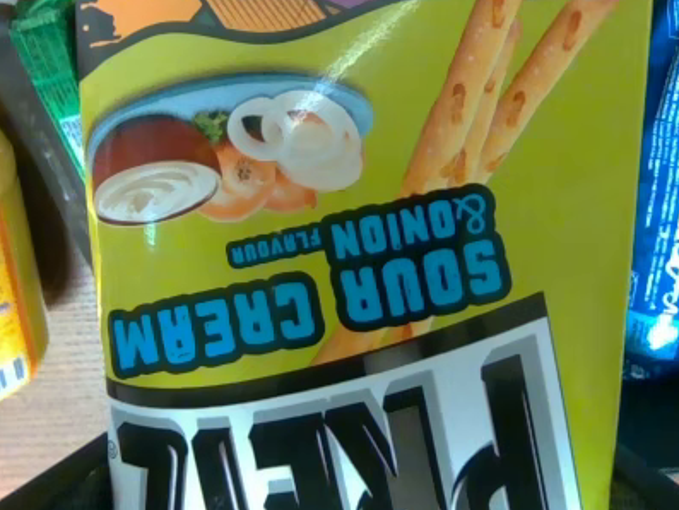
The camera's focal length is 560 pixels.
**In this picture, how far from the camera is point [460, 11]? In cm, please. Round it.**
7cm

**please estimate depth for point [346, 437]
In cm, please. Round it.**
7cm

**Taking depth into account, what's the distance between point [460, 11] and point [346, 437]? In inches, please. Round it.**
2in

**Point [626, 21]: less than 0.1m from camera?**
yes

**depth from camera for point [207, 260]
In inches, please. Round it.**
3in

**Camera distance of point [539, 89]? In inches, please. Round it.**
3in

